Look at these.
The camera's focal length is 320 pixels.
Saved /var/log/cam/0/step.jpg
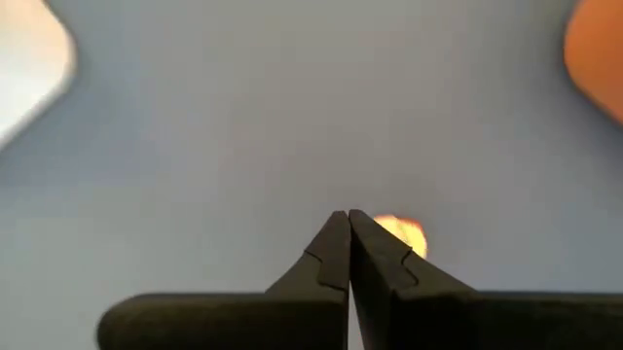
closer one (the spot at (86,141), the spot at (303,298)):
The spot at (303,298).
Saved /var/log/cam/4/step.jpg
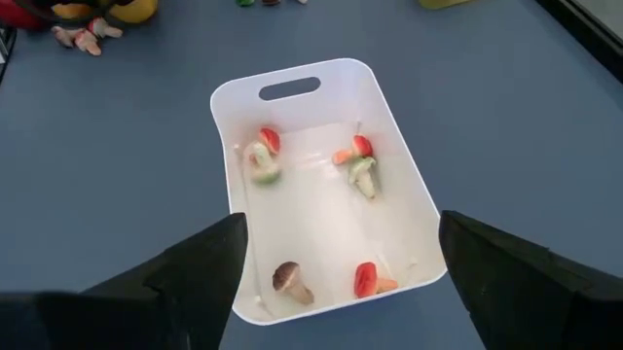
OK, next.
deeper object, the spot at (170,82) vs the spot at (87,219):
The spot at (170,82).
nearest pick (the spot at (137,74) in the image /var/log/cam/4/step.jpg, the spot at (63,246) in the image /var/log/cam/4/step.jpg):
The spot at (63,246) in the image /var/log/cam/4/step.jpg.
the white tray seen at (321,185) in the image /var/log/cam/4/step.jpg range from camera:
303mm.
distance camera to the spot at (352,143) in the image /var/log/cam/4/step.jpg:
303mm.
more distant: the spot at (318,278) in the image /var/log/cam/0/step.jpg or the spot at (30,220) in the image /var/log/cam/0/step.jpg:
The spot at (30,220) in the image /var/log/cam/0/step.jpg.
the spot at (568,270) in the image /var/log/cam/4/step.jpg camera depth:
64mm.
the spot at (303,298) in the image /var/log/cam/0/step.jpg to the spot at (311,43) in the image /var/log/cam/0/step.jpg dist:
143mm.
